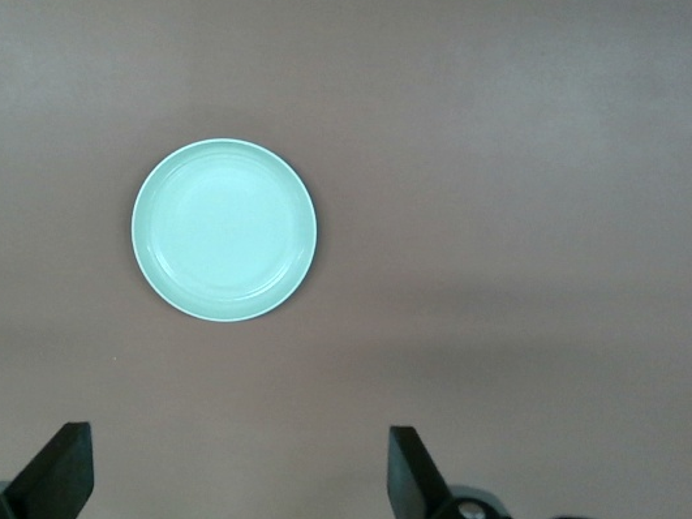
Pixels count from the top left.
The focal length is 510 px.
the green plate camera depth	22in
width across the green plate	8in
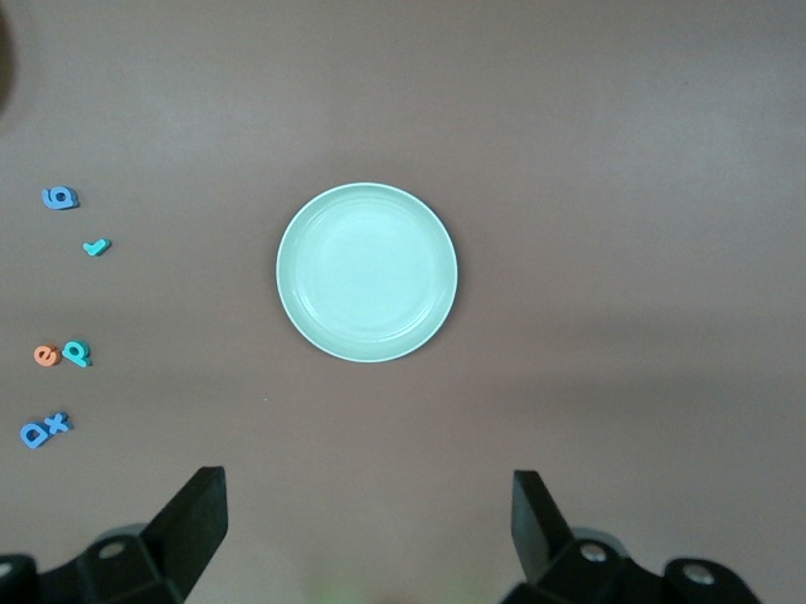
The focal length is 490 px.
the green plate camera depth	22in
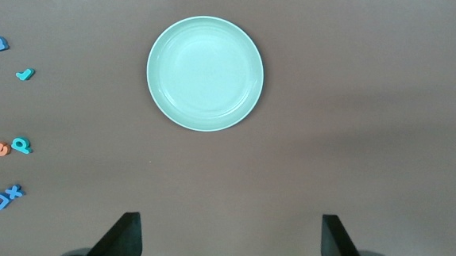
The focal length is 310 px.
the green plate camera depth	21in
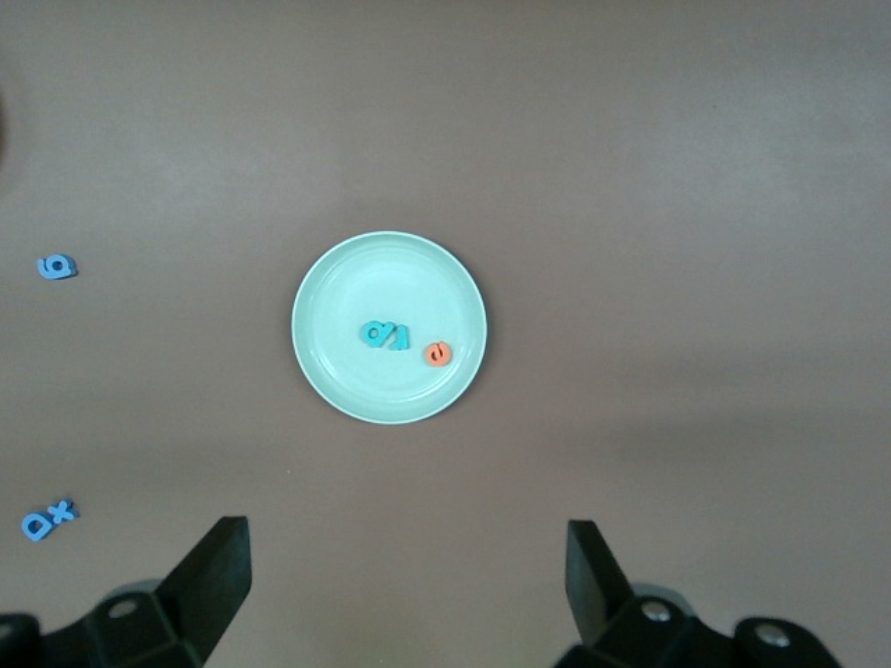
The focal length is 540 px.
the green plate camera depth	23in
